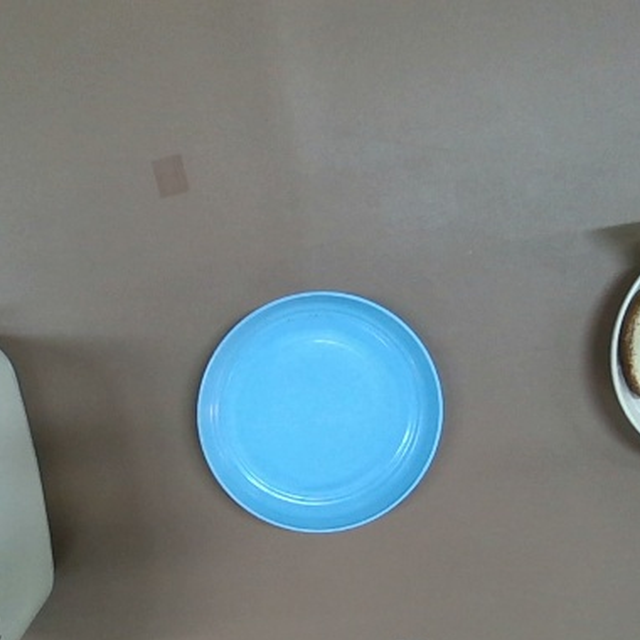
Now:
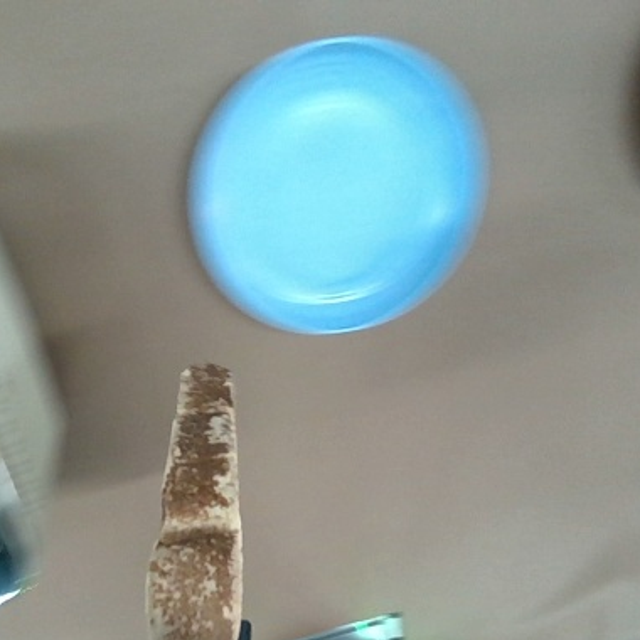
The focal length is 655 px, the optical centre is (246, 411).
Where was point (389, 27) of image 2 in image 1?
[369, 287]
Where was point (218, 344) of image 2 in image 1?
[205, 529]
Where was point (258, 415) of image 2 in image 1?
[235, 604]
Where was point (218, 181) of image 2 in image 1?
[215, 390]
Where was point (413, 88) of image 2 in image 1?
[386, 334]
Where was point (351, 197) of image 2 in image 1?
[331, 416]
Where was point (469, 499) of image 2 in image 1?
out of view
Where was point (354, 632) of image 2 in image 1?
out of view
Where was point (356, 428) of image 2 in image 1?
[331, 629]
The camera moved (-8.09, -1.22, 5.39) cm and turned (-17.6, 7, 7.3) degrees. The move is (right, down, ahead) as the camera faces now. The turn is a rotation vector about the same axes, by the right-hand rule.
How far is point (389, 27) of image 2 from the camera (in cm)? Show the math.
Same point in image 1: (369, 287)
Lens distortion: small
With the camera's turn undone = (369, 287) rotated by (17.6, -7, -7.3) degrees = (265, 50)
Parallax in x = 265 - 389 = -124 px
Pixels from centre = 265 - 246 = 19 px
Depth = (focal length * move right - pixels from centre * move ahead) / parallax = (655 * (-8.09) - 19 * 5.39) / (-124) = (-5298.95 - 102.41) / (-124) = -5401.36 / (-124) = 43.6 cm
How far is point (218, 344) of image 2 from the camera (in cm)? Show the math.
Same point in image 1: (205, 529)
Lens distortion: small
With the camera's turn undone = (205, 529) rotated by (17.6, -7, -7.3) degrees = (127, 336)
Parallax in x = 127 - 218 = -91 px
Pixels from centre = 127 - 246 = -119 px
Depth = (focal length * move right - pixels from centre * move ahead) / parallax = (655 * (-8.09) - (-119) * 5.39) / (-91) = (-5298.95 - (-641.41)) / (-91) = -4657.54 / (-91) = 51.2 cm
